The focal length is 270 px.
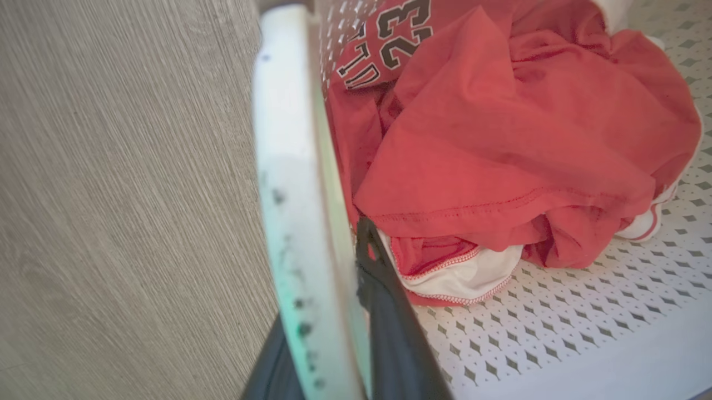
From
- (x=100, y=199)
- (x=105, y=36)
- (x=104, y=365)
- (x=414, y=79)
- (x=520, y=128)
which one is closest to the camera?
(x=520, y=128)

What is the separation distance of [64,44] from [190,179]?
0.398 ft

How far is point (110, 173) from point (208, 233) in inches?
3.27

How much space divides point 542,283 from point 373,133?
0.162m

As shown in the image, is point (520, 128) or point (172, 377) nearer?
point (520, 128)

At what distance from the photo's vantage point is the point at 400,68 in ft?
0.512

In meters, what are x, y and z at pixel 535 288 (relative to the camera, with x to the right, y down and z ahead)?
(0.128, 0.070, 0.188)

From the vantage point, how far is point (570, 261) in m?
0.182

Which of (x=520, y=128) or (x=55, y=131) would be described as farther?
(x=55, y=131)

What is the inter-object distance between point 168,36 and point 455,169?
0.684ft

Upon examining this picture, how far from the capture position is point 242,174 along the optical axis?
21.3 cm

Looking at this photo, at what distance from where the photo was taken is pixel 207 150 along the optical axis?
20.4 cm

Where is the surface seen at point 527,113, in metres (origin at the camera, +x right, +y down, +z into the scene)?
(0.076, -0.034, 0.118)

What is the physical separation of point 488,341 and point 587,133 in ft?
0.418

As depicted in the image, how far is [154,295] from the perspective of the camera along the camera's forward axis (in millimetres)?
229

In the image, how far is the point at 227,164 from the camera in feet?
0.686

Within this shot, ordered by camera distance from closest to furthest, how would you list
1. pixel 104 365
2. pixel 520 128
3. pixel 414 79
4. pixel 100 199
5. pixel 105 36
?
pixel 520 128 → pixel 414 79 → pixel 105 36 → pixel 100 199 → pixel 104 365

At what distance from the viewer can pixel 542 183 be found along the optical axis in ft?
0.478

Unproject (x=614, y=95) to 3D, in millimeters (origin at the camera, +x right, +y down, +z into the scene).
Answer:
(156, -57, 156)

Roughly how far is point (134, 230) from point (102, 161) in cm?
5.7

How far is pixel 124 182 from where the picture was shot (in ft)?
0.660

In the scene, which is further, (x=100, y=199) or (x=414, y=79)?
(x=100, y=199)

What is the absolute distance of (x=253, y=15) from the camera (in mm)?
190
